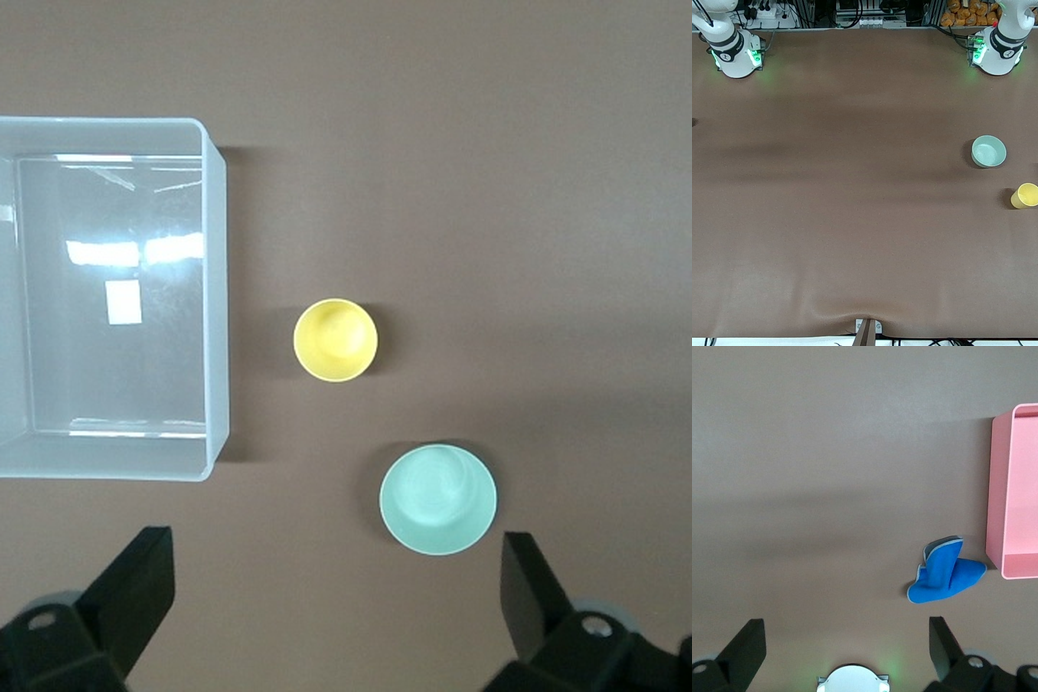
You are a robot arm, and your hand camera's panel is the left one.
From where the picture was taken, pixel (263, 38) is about 56.7 cm away.
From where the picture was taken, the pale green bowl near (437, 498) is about 61.2 cm away.
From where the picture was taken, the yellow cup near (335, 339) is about 59.5 cm away.
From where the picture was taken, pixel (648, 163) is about 56.2 cm away.
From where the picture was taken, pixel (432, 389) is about 60.0 cm away.
